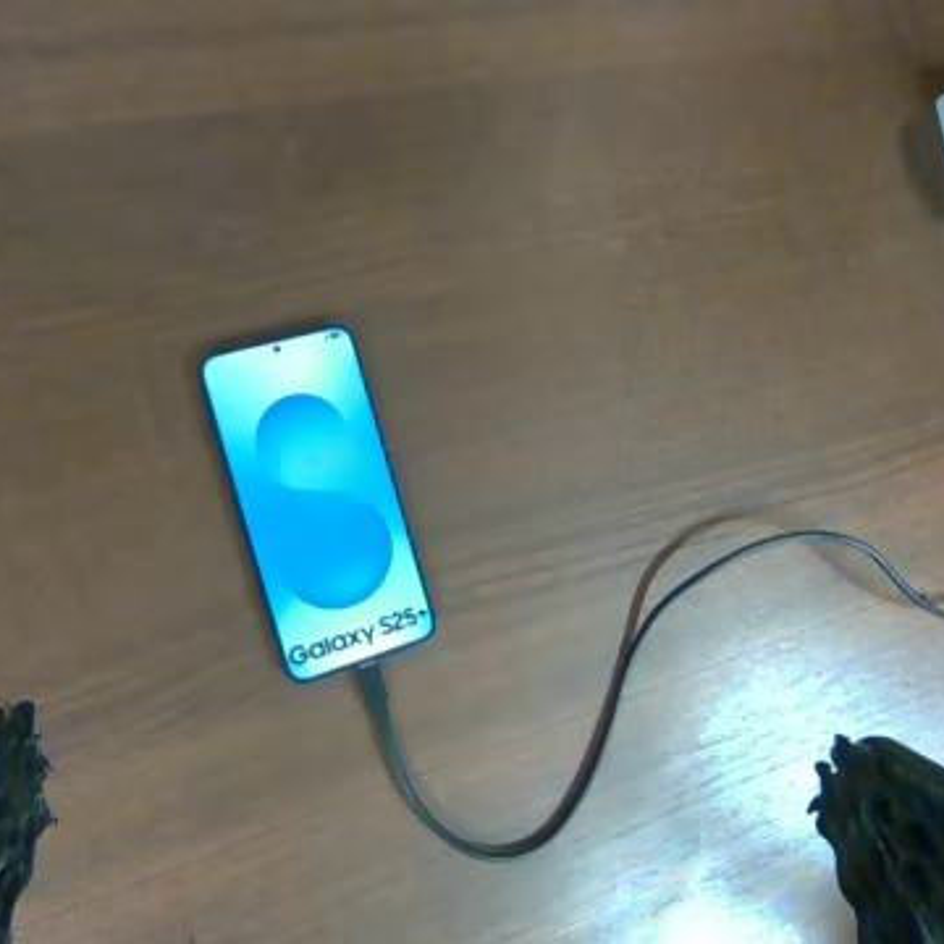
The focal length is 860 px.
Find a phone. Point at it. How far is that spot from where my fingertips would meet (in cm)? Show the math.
Where the fingertips would meet: at (440, 775), depth ≈ 9.5 cm
Phone: at (334, 559), depth ≈ 40.3 cm
Ahead = object depth − fingertip depth = 40.3 − 9.5 = 30.8 cm
Right of the fingertips ≈ -5.3 cm
Down from the fingertips ≈ 0.7 cm
Total distance = √(ahead² + right² + down²) = √(30.8² + (-5.3)² + 0.7²) = 31.3 cm
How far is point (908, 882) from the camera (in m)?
0.082
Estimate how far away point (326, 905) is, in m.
0.398
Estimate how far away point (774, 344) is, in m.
0.500
